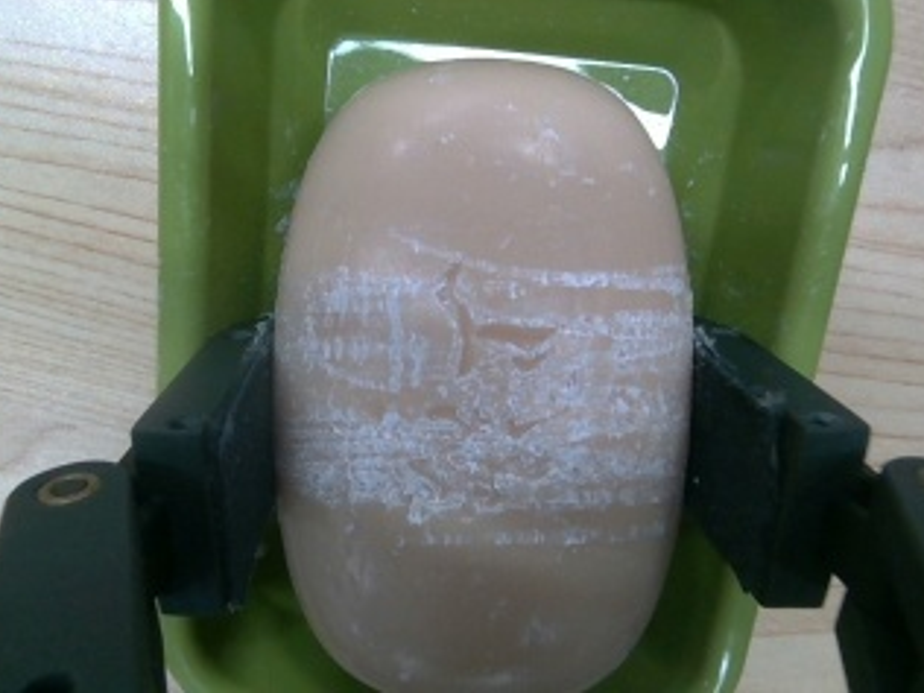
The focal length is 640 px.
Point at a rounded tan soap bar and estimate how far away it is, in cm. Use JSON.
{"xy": [483, 302], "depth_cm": 7.0}
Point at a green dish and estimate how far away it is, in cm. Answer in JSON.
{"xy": [747, 71], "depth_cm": 10.3}
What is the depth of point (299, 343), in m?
0.075
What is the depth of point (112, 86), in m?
0.111
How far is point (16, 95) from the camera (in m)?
0.112
